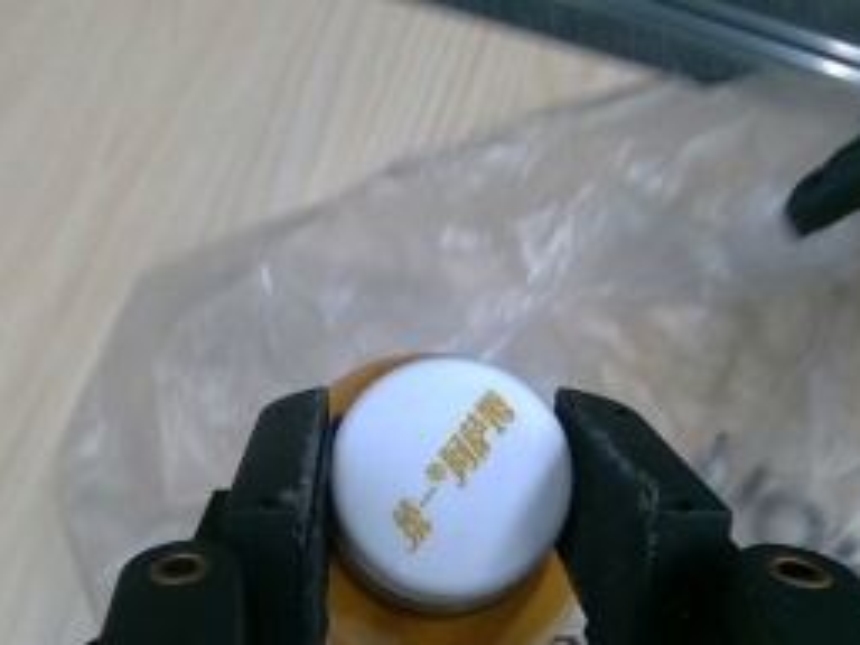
the white cap measured width (mm): 30
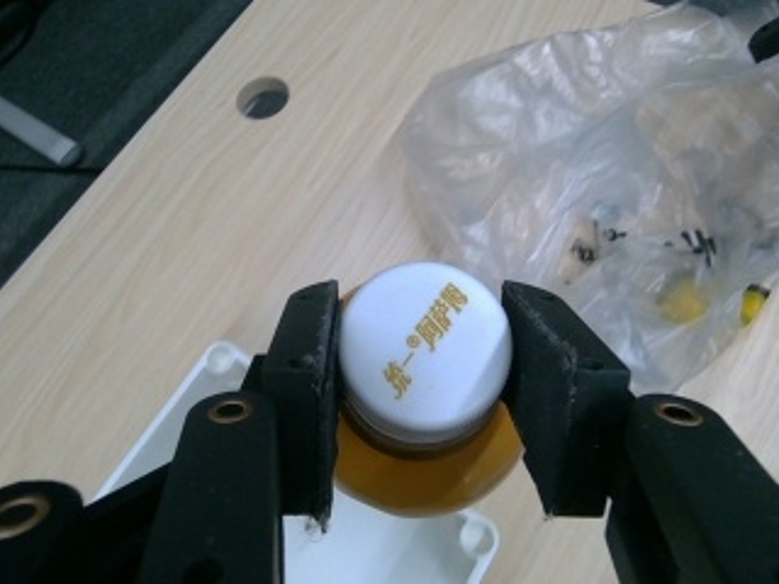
the bottle measured width (mm): 25
